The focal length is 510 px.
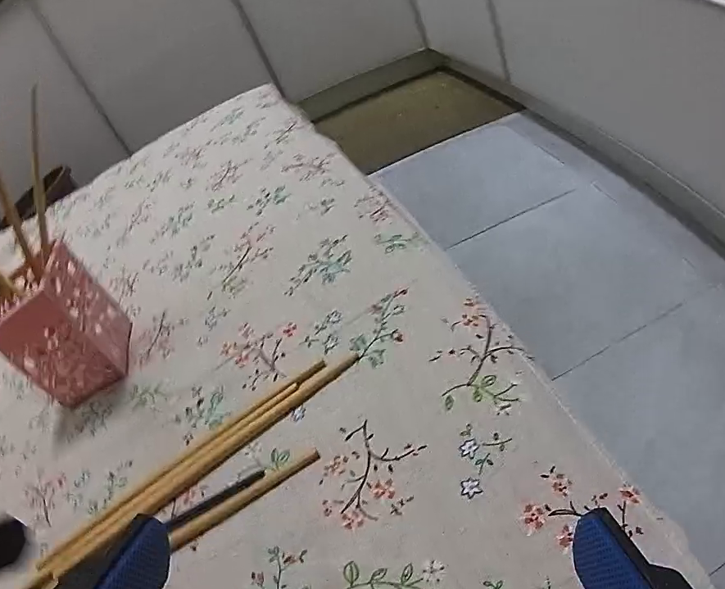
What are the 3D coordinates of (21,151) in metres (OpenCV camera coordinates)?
(-0.834, -0.391, 1.010)

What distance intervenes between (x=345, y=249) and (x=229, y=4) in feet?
3.22

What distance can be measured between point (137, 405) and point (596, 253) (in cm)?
63.6

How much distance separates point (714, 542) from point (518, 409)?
38.1 centimetres

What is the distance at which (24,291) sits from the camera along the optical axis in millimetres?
335

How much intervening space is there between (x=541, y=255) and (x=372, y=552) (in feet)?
2.00

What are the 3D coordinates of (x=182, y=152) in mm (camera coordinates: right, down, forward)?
(-226, -186, 597)

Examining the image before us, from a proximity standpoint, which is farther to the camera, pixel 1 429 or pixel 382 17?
pixel 382 17

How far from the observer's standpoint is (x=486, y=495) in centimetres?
19.4

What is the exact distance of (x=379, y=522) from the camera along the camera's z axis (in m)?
0.20

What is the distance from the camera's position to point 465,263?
0.76 m

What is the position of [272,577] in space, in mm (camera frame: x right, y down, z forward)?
(-42, 127, 202)

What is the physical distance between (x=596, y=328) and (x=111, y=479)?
0.57 m

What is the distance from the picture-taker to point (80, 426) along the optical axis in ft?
1.07

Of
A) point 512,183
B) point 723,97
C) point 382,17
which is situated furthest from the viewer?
point 382,17

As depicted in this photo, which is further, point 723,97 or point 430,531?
point 723,97

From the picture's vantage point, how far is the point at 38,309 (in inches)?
11.25

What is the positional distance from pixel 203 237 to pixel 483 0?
2.521 feet

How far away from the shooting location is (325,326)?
30.0 cm

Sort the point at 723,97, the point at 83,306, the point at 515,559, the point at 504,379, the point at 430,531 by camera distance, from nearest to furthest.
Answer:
the point at 515,559
the point at 430,531
the point at 504,379
the point at 83,306
the point at 723,97

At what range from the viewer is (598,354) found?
1.892ft

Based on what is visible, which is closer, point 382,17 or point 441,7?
point 441,7

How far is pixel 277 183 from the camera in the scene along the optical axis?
451mm
